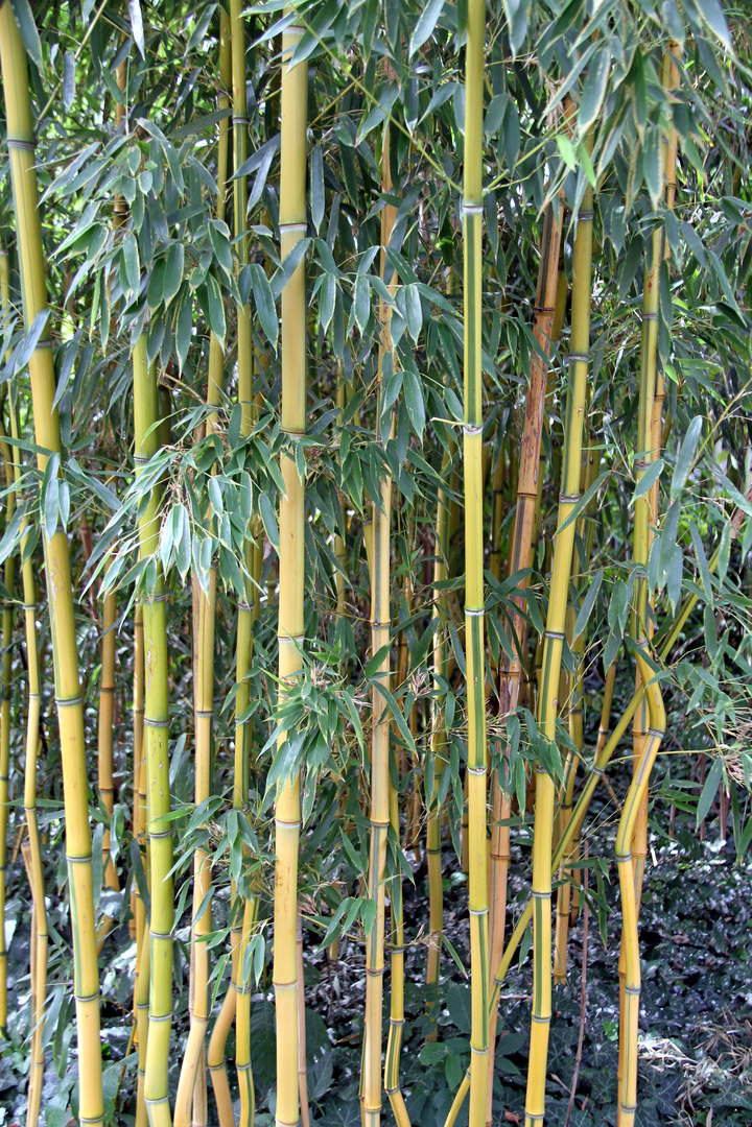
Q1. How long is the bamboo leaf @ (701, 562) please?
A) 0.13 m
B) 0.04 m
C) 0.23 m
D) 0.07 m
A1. A) 0.13 m

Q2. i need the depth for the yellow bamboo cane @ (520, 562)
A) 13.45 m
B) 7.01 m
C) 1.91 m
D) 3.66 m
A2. C) 1.91 m

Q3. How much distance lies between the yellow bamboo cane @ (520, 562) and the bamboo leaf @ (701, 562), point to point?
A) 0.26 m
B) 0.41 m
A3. B) 0.41 m

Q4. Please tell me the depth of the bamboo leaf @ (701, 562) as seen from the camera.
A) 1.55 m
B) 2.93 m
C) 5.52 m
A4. A) 1.55 m

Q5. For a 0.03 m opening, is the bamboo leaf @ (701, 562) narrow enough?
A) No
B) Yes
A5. B) Yes

